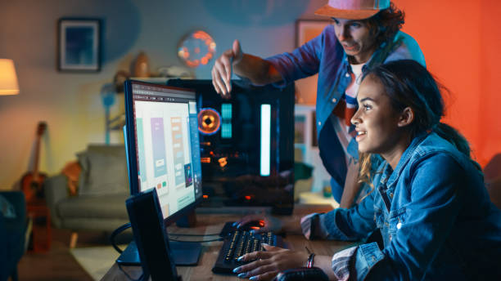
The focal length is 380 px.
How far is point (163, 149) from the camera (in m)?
0.911
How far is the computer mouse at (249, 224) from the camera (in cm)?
109.8
